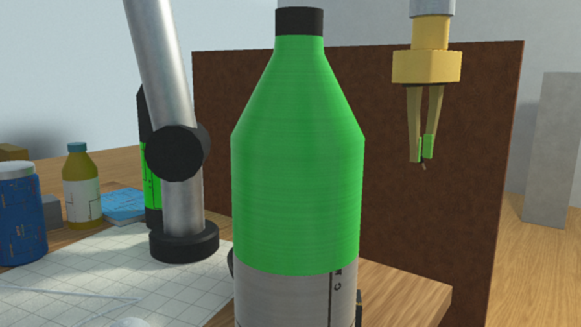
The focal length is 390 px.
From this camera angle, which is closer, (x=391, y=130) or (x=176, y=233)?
(x=176, y=233)

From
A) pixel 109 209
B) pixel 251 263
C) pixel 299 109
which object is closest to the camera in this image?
pixel 299 109

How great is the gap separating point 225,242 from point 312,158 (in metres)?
0.46

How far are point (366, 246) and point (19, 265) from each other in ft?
2.19

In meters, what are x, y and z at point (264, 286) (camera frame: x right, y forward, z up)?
(-0.016, 0.241, -0.076)

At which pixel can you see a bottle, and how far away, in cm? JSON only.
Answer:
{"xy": [81, 189], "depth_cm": 67.3}

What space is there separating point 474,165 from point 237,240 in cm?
62.1

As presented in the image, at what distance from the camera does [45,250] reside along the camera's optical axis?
583 millimetres

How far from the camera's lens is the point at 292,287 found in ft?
0.78

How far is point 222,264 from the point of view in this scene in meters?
0.57

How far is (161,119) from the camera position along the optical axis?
0.54m

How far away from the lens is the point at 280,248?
0.23 m

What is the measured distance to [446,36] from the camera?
0.55m

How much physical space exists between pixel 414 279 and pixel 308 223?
14.44 inches

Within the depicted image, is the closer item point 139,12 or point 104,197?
point 139,12

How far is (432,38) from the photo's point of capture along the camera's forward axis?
0.55 metres

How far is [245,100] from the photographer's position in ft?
3.46

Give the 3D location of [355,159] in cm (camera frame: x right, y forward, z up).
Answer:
(3.9, 23.6, 0.2)
